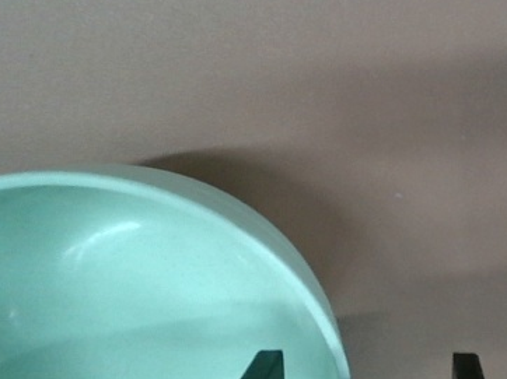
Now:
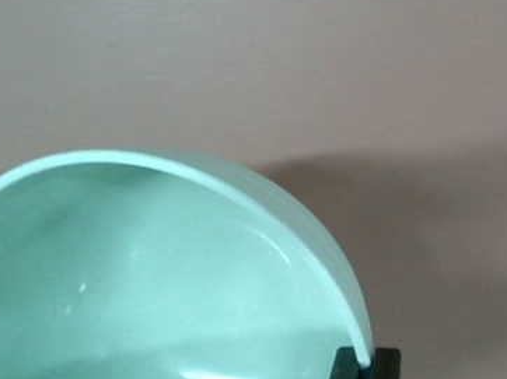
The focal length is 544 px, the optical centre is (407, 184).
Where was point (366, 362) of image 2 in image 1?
on the gripper
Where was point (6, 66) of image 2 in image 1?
out of view
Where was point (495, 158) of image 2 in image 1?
[111, 110]
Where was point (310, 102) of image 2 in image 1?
out of view
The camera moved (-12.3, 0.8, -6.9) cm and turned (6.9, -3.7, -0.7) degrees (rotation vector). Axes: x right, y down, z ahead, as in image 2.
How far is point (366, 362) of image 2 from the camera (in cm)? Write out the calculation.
In image 1: it moves with the camera, so can't triangulate
Estimated depth ≈ 14.6 cm
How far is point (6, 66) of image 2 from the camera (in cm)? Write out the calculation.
In image 1: out of view, so can't triangulate
Estimated depth ≈ 24.1 cm
